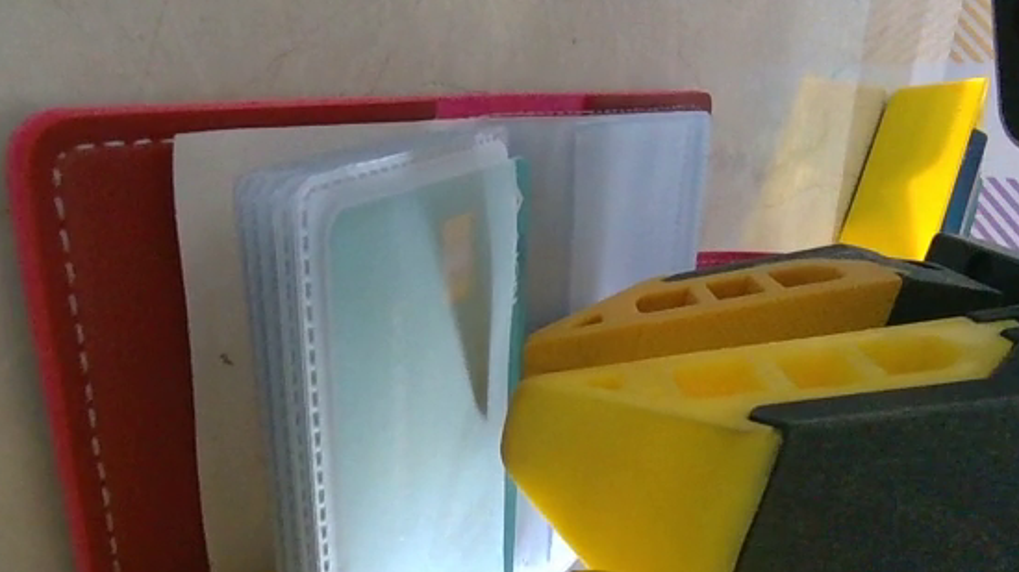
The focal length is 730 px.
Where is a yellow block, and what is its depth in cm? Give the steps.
Pixel: (906, 186)
Opposite edges: (874, 146), (955, 176)
Size in pixels = sqrt((955 - 874)^2 + (176 - 146)^2) = 86 px
Actual size: about 4.2 cm
Depth = focal length * actual size / size in pixels = 730 * 4.2 / 86 = 35.7 cm
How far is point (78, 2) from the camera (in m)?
0.066
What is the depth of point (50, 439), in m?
0.073
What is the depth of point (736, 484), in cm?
8.0
